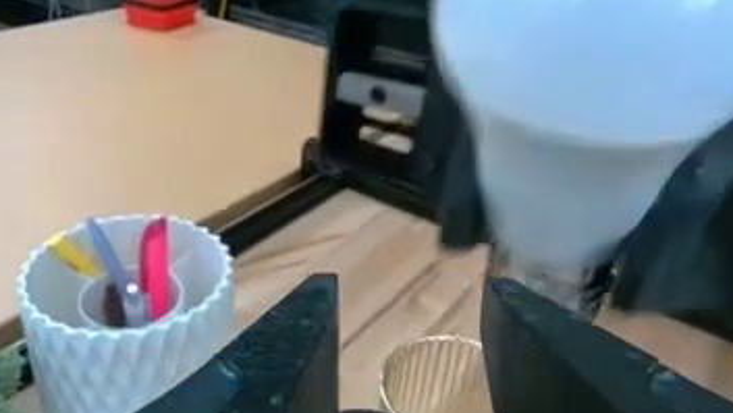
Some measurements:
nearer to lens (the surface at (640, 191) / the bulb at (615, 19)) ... the bulb at (615, 19)
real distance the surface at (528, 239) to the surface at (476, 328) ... 42.7 cm
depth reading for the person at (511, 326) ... can't see any person
